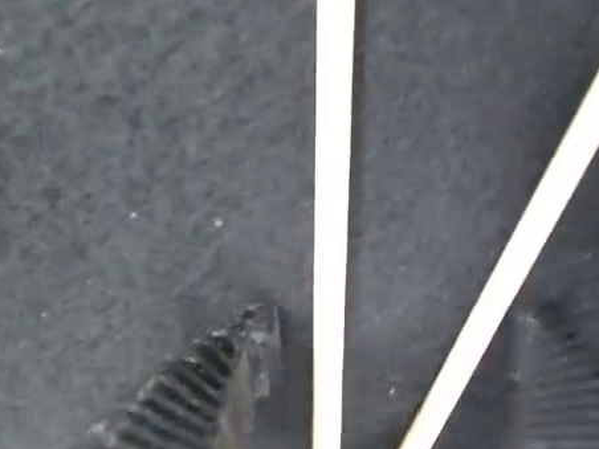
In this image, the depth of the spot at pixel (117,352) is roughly 12cm.
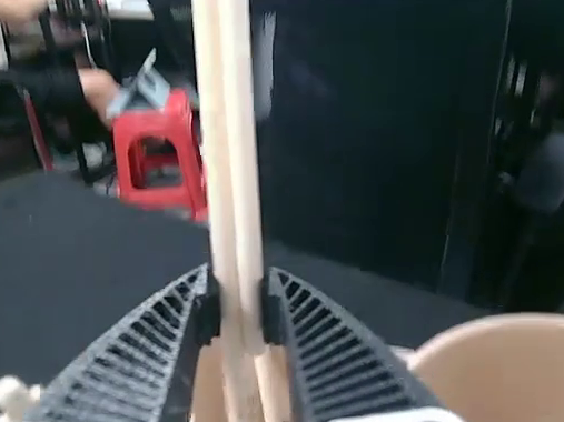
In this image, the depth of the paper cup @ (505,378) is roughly 15cm.
